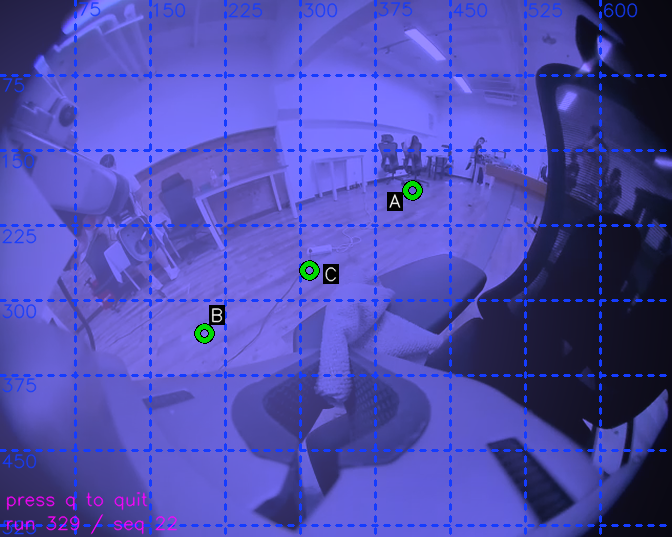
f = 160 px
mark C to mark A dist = 9.9 feet
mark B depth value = 2.8 feet
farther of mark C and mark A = mark A
